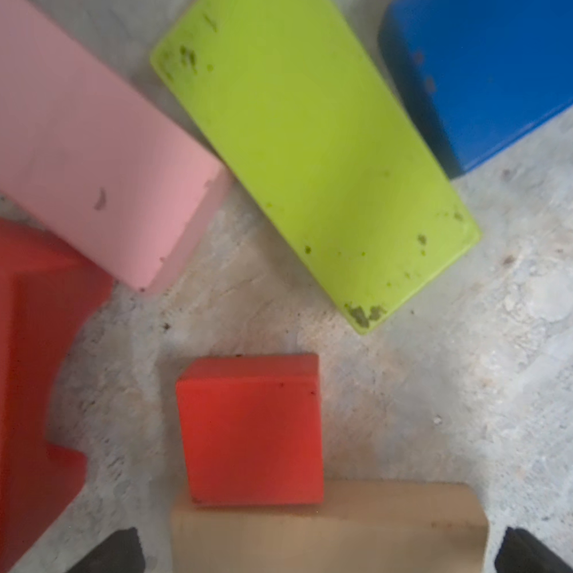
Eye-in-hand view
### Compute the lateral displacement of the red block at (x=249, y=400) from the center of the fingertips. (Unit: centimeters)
Just about 1.5 cm left.

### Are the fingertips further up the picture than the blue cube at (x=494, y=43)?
No.

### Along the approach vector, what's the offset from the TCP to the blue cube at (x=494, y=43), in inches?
Roughly 0.8 in.

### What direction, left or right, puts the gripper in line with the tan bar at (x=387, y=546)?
It's right for the tan bar at (x=387, y=546).

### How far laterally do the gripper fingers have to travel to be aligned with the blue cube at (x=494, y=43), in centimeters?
Looks like 3.1 cm right.

